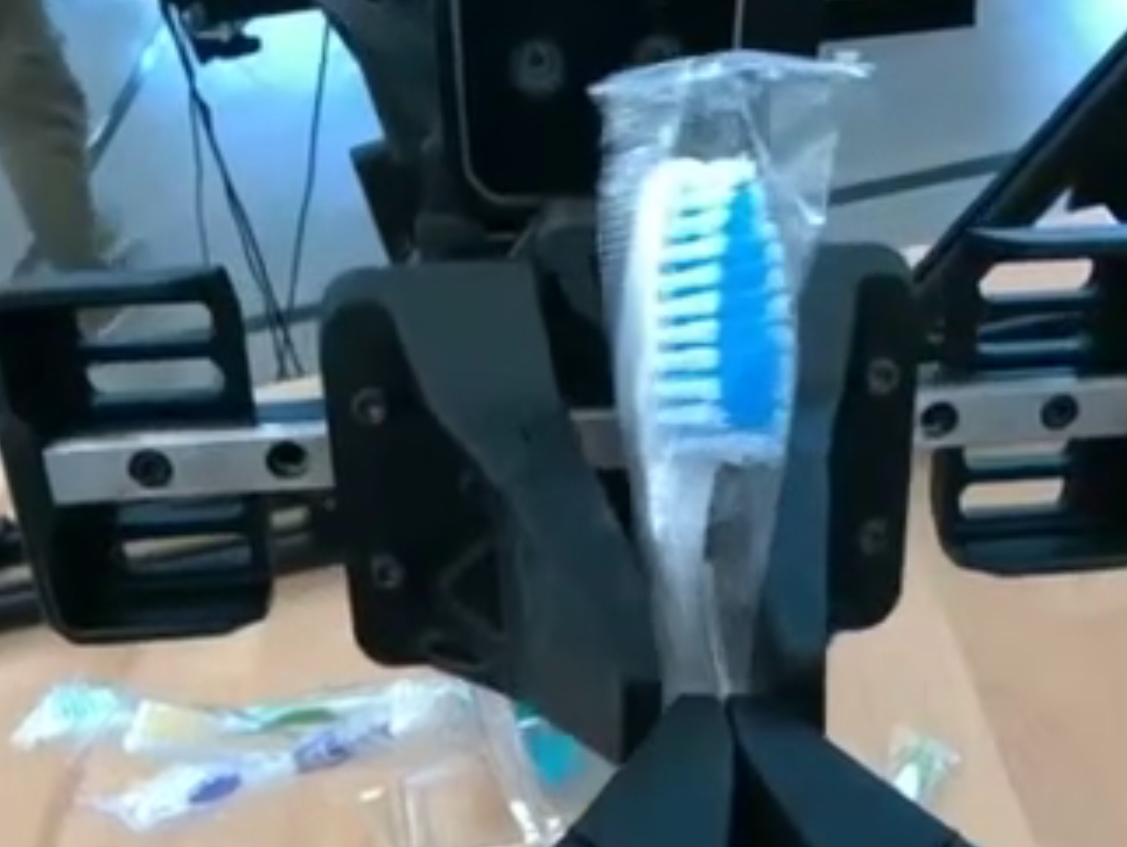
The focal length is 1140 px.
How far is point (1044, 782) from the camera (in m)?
0.433
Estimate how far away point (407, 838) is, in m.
0.472
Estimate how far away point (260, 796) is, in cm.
50.2
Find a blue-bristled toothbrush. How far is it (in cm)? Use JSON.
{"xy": [708, 302], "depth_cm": 12.0}
